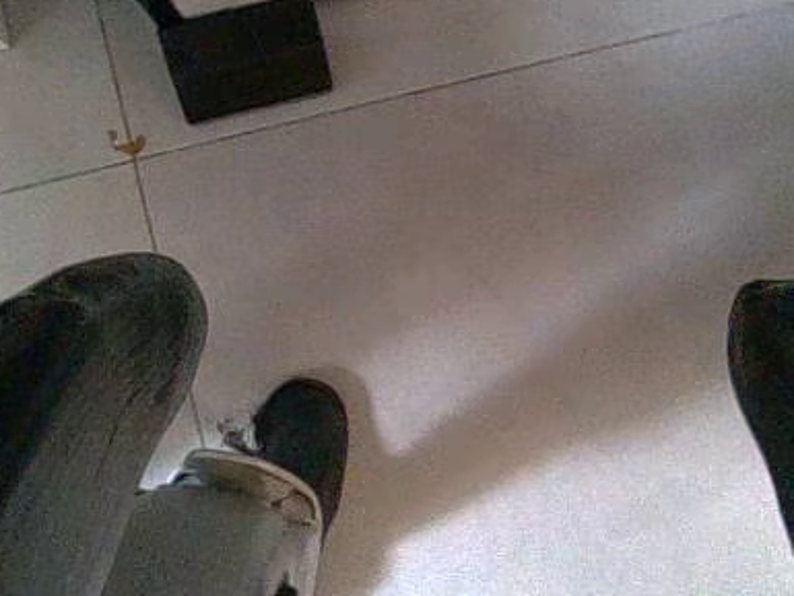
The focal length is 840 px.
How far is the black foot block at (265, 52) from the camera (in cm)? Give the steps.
Physical span ≈ 11.4 cm
Edge pixels: (173, 75), (323, 39)
Span in pixels = sqrt((323 - 173)^2 + (75 - 39)^2) = 154 px
Distance from the camera = focal length * physical span / span in pixels = 840 * 11.4 / 154 = 62.2 cm
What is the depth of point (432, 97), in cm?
64.9
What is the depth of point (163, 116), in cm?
63.4
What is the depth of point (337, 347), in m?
0.639
